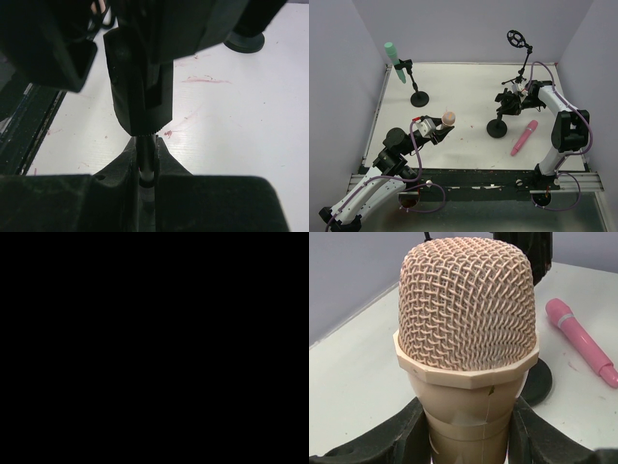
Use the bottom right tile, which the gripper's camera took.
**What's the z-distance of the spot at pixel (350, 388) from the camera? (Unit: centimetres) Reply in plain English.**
It's about 59.3cm away.

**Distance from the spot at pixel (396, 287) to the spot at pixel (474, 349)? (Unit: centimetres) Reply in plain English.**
Roughly 80.8cm.

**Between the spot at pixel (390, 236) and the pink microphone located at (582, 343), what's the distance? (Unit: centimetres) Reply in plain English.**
About 59.1cm.

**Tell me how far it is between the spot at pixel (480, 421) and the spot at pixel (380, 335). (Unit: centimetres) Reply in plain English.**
It comes to 63.5cm.

